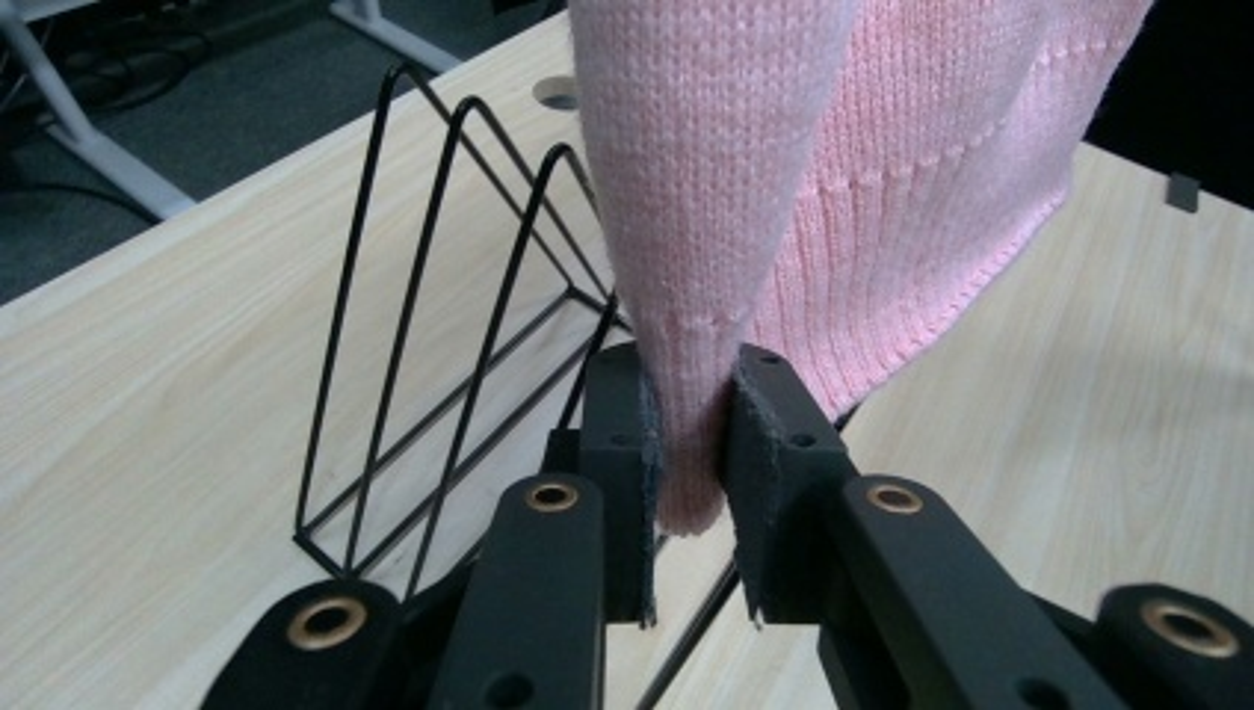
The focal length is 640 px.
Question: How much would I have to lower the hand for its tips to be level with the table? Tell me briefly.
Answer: The drop is 7.4 inches.

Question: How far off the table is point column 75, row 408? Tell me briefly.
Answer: It's 0.0 inches up.

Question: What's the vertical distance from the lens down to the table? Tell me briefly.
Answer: The camera is at 11.1 inches.

